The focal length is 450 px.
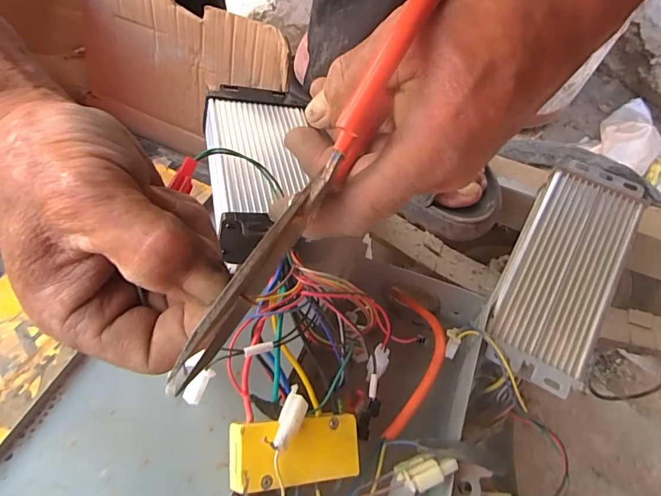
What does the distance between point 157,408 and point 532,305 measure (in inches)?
11.72

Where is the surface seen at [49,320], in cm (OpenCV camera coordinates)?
(-10.2, 2.6, 16.1)

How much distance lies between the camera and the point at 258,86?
0.42 m

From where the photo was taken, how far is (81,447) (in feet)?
0.85

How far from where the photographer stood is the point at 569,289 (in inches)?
14.86

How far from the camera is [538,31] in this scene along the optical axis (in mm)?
170

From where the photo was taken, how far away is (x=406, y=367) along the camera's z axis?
1.392 ft

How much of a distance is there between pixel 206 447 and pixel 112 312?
144 millimetres

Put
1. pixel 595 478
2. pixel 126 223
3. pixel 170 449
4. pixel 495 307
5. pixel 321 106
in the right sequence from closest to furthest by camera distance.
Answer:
pixel 126 223 → pixel 321 106 → pixel 170 449 → pixel 495 307 → pixel 595 478

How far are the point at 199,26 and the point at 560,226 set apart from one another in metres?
0.37

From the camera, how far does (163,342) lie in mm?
170

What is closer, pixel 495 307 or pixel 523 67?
pixel 523 67

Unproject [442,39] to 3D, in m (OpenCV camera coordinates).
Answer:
(0.043, -0.080, 0.172)

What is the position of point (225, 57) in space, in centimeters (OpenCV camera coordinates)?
(-9.9, -18.0, 41.8)

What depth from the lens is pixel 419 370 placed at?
1.383ft

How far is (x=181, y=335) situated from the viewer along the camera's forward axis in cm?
16.9

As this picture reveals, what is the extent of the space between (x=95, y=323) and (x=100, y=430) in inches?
5.49

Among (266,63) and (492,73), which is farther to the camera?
(266,63)

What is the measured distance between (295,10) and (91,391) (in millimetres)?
1008

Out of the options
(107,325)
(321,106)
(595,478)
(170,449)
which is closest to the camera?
(107,325)

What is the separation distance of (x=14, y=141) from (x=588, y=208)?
0.42 m

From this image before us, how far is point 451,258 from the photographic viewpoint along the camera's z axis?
0.61m

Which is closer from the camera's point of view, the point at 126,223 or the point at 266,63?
the point at 126,223
